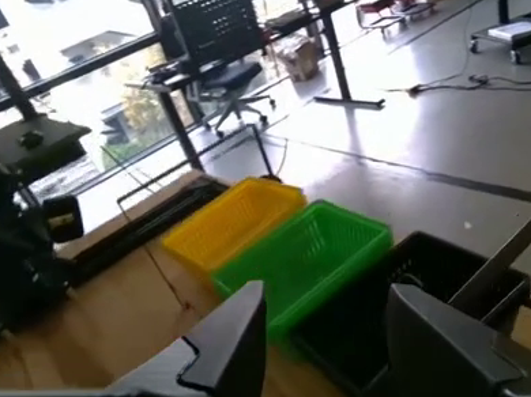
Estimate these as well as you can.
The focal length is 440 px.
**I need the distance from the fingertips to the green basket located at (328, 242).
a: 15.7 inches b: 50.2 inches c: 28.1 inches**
a

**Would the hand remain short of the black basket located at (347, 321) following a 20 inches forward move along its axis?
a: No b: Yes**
a

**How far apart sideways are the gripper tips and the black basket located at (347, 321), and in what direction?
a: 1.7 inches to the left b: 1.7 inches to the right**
b

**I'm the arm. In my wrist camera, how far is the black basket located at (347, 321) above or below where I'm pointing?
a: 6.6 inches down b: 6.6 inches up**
a

